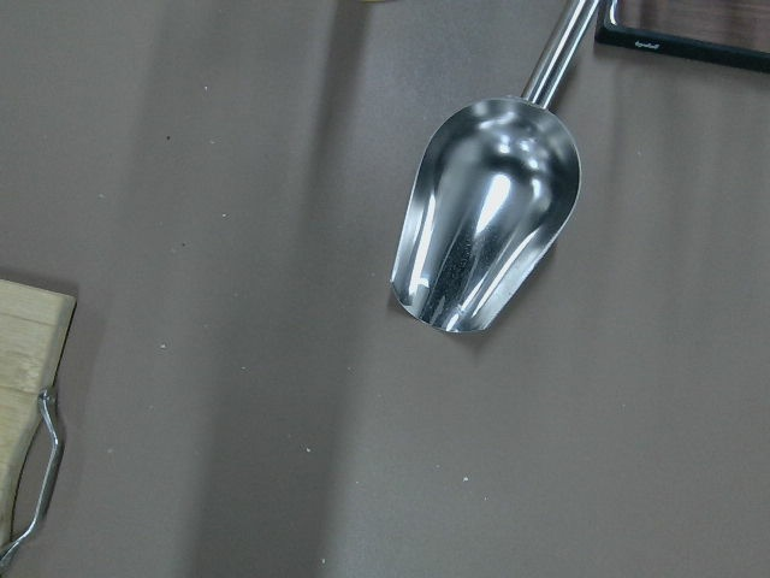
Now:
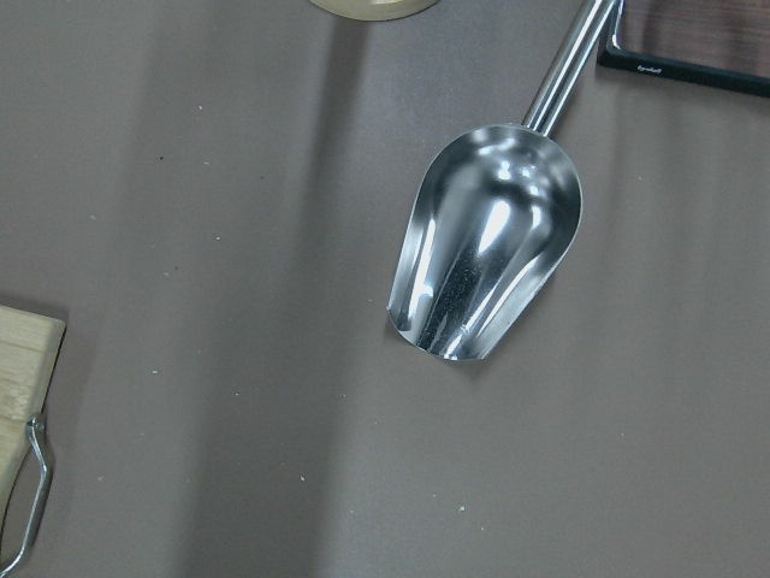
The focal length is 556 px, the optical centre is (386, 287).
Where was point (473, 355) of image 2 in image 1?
[475, 327]
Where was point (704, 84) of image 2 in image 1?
[702, 60]
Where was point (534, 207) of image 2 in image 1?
[534, 181]
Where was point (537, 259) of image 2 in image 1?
[537, 232]
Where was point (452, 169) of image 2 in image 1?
[453, 143]
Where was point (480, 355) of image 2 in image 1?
[482, 326]
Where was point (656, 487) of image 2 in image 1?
[657, 456]
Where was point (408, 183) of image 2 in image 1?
[410, 160]
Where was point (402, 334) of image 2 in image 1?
[405, 307]
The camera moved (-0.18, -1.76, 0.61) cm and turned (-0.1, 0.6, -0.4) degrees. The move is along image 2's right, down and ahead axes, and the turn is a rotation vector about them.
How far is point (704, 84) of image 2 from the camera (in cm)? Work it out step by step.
Same point in image 1: (702, 60)
Lens distortion: small
Corrected for the turn = (702, 60) rotated by (0.1, -0.6, 0.4) degrees = (696, 62)
Disparity in y = 62 - 84 = -22 px
Pixels from centre = 62 - 287 = -225 px
Depth = (focal length · move down - pixels from centre · move ahead) / disparity = (556 · (-1.76) - (-225) · 0.61) / (-22) = (-978.56 - (-137.25)) / (-22) = -841.31 / (-22) = 38.2 cm
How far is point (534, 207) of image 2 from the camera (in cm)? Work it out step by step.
Same point in image 1: (534, 181)
Lens distortion: small
Corrected for the turn = (534, 181) rotated by (0.1, -0.6, 0.4) degrees = (529, 181)
Disparity in y = 181 - 207 = -26 px
Pixels from centre = 181 - 287 = -106 px
Depth = (focal length · move down - pixels from centre · move ahead) / disparity = (556 · (-1.76) - (-106) · 0.61) / (-26) = (-978.56 - (-64.66)) / (-26) = -913.9 / (-26) = 35.1 cm
